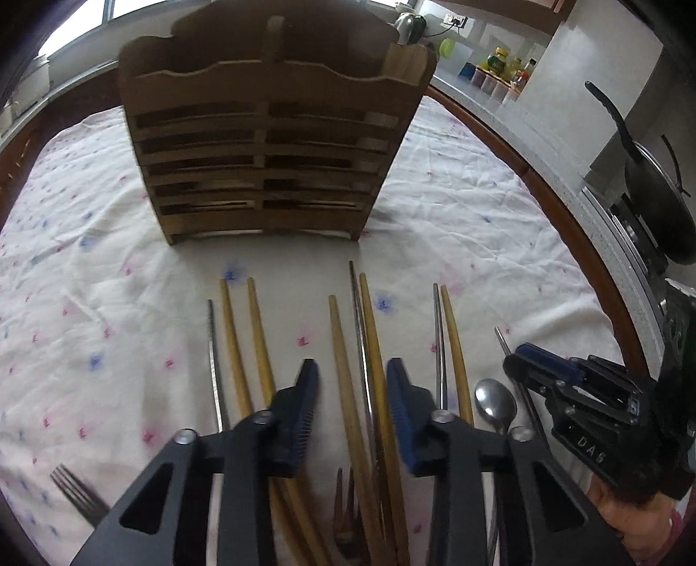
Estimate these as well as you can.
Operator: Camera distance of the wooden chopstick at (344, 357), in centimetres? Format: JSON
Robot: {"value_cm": 14.5}
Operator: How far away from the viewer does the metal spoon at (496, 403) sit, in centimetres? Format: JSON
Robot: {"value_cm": 15.0}
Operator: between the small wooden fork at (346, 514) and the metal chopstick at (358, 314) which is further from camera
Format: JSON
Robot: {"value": "metal chopstick"}
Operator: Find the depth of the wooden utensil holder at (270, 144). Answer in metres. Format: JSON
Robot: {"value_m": 0.112}
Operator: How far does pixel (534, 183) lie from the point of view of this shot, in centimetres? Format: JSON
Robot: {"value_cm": 38.8}
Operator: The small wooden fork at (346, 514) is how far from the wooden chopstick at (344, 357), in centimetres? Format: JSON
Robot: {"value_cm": 8.6}
